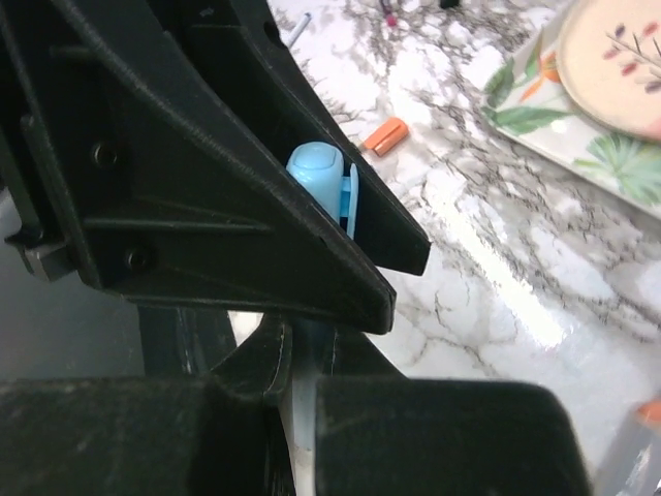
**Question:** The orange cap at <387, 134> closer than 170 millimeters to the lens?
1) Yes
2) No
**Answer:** 2

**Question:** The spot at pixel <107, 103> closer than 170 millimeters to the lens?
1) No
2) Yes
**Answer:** 2

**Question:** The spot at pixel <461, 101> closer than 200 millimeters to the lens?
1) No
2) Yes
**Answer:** 1

